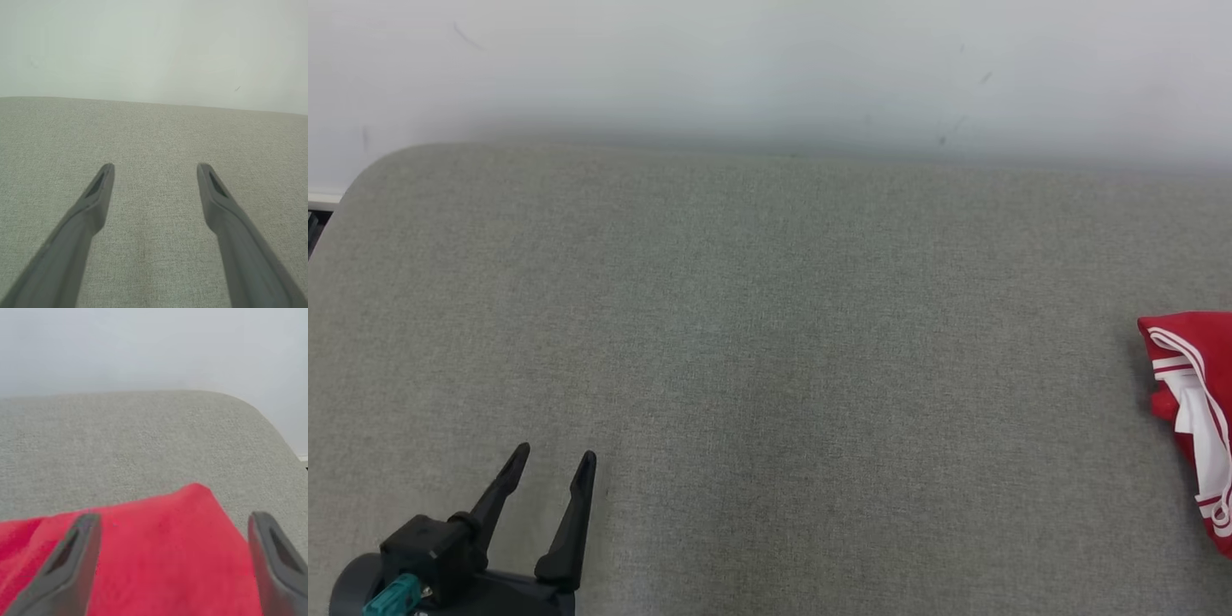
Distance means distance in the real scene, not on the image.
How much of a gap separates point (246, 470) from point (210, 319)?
267 millimetres

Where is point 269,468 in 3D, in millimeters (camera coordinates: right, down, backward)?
(110, 7, -352)

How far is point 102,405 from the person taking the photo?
0.376 m

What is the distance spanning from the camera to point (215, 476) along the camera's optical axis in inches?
12.91

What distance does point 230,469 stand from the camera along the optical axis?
33.9cm

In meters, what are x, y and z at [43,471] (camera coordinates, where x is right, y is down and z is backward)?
(-0.085, 0.008, -0.296)

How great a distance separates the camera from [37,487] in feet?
0.929

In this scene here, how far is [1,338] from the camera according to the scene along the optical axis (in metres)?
0.465

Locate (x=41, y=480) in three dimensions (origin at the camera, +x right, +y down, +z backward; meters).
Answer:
(-0.084, 0.014, -0.290)

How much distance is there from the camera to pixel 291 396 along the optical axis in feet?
2.195

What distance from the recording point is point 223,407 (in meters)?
0.417

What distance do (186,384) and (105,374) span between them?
5.04 inches

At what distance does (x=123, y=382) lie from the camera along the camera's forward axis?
0.556 m

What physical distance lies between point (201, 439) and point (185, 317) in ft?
0.725

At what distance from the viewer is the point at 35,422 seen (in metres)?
0.343

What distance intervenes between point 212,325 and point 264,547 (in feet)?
1.594

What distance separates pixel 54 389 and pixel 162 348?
16.0 centimetres

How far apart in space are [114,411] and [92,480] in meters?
0.097
